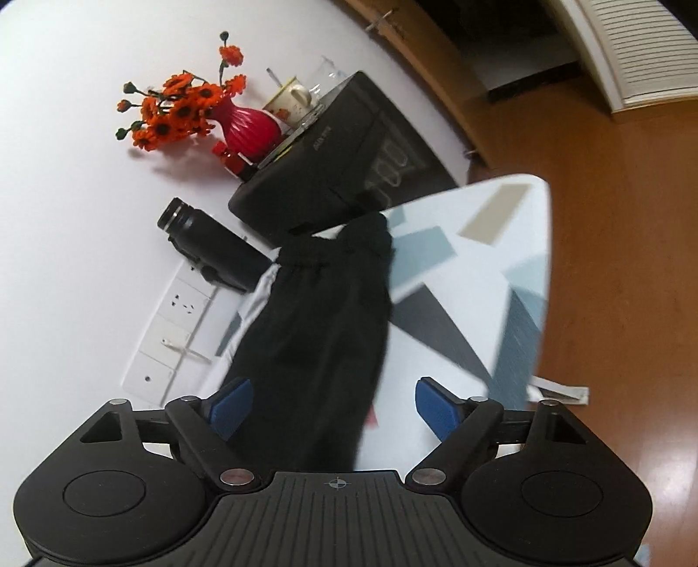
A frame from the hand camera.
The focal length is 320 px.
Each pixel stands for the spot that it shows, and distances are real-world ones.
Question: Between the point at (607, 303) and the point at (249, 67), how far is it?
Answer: About 1310 millimetres.

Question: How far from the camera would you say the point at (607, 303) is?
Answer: About 791 millimetres.

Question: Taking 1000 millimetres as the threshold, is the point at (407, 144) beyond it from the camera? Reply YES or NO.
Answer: NO.

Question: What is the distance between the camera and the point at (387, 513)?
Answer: About 48 millimetres.

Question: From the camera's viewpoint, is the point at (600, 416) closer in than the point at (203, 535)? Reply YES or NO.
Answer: NO.

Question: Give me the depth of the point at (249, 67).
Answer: About 738 millimetres.

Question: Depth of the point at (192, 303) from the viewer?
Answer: About 641 millimetres.

